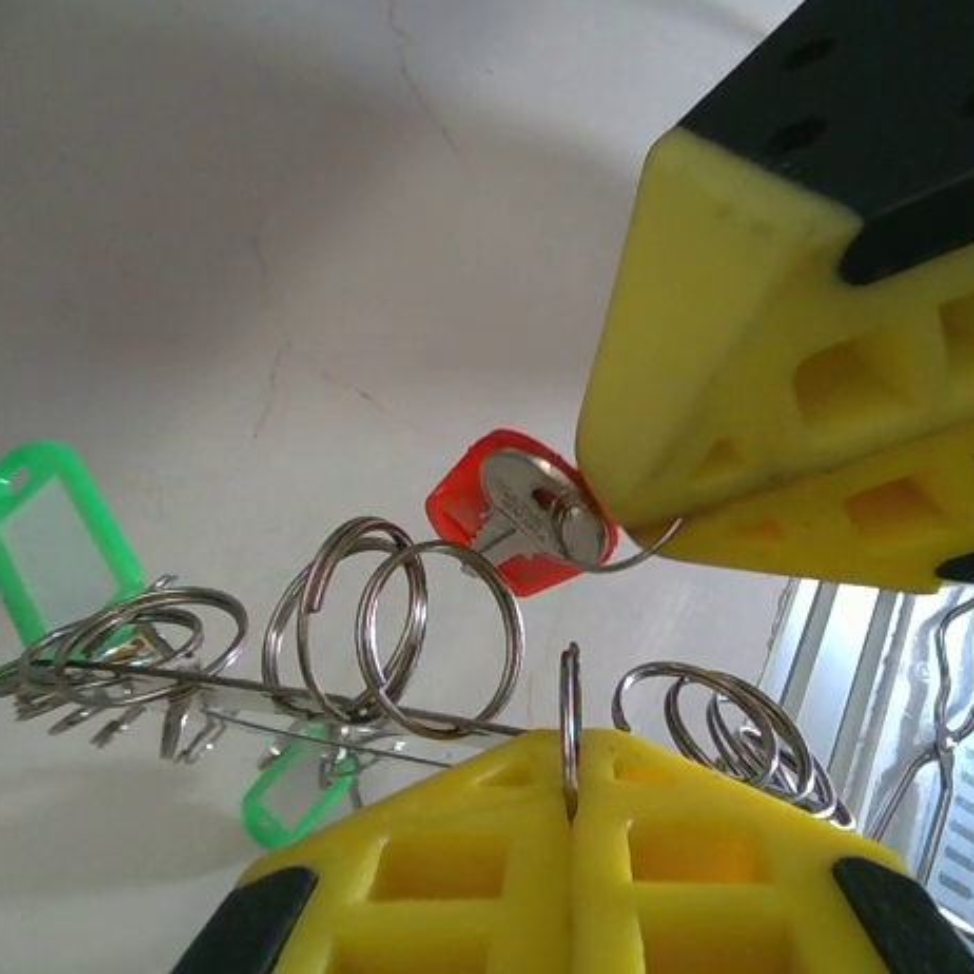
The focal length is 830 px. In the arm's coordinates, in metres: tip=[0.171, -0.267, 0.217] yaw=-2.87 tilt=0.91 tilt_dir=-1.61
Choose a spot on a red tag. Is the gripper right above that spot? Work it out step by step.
Red tag: at (460, 504)
Where the gripper would land: (358, 805)
Error right in the image ~ -0.012 m (as if seen from straight overhead; perspective puts the point's pixel right of the landing spot)
Error up in the image ~ 0.034 m
Image right, in the arm's axes = (cos(yaw), sin(yaw)) = (cos(-2.87), sin(-2.87)) = (-0.963, -0.268)
Image up, in the arm's axes = (-sin(yaw), cos(yaw)) = (0.268, -0.963)
Move = error right * image right + error up * image up = -0.012 * (-0.963, -0.268) + 0.034 * (0.268, -0.963) = (0.021, -0.030) m
Goal = tip + move = (0.171, -0.267) + (0.021, -0.030) = (0.192, -0.297) m
Length of the move = sqrt(0.021**2 + (-0.030)**2) = 0.037 m
Lined up (within 0.02 m)? 0.037 >= 0.02, so no
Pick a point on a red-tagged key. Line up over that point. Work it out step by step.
Red-tagged key: at (511, 500)
Where the gripper would land: (358, 805)
Error right in the image ~ -0.009 m (as if seen from straight overhead; perspective puts the point's pixel right of the landing spot)
Error up in the image ~ 0.032 m
Image right, in the arm's axes = (cos(yaw), sin(yaw)) = (cos(-2.87), sin(-2.87)) = (-0.963, -0.268)
Image up, in the arm's axes = (-sin(yaw), cos(yaw)) = (0.268, -0.963)
Move = error right * image right + error up * image up = -0.009 * (-0.963, -0.268) + 0.032 * (0.268, -0.963) = (0.017, -0.028) m
Goal = tip + move = (0.171, -0.267) + (0.017, -0.028) = (0.188, -0.295) m
Length of the move = sqrt(0.017**2 + (-0.028)**2) = 0.033 m
Lined up before the move (within 0.02 m)? 0.033 >= 0.02, so no
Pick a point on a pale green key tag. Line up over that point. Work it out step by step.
Pale green key tag: at (62, 561)
Where the gripper would land: (358, 805)
Error right in the image ~ -0.089 m
Error up in the image ~ 0.060 m
Image right, in the arm's axes = (cos(yaw), sin(yaw)) = (cos(-2.87), sin(-2.87)) = (-0.963, -0.268)
Image up, in the arm's axes = (-sin(yaw), cos(yaw)) = (0.268, -0.963)
Move = error right * image right + error up * image up = -0.089 * (-0.963, -0.268) + 0.060 * (0.268, -0.963) = (0.102, -0.034) m
Goal = tip + move = (0.171, -0.267) + (0.102, -0.034) = (0.273, -0.301) m
Length of the move = sqrt(0.102**2 + (-0.034)**2) = 0.108 m
Lined up before the move (within 0.02 m)? 0.108 >= 0.02, so no
